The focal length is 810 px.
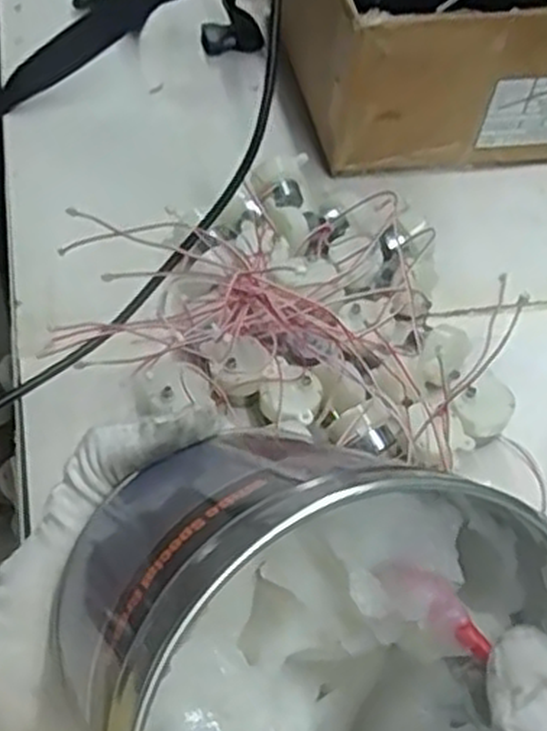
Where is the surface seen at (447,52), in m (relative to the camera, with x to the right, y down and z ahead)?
(0.101, -0.175, 0.523)

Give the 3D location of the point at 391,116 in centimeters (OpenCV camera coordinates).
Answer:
(7.2, -14.8, 54.7)

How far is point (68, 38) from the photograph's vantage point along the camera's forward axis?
0.581 meters

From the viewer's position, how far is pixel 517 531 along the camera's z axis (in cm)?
21.4

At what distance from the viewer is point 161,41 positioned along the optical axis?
65.6cm

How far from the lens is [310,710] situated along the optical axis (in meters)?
0.247

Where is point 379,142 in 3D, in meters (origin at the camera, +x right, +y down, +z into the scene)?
(0.067, -0.136, 0.560)

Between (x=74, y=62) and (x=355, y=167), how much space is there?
0.197 meters

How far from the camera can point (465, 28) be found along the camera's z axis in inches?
20.20

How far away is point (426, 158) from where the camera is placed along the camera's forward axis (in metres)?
0.575

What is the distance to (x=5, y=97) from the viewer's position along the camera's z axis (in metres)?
0.585

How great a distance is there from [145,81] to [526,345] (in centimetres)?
32.6

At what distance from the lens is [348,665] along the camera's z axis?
10.00 inches

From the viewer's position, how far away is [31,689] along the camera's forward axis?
0.828ft
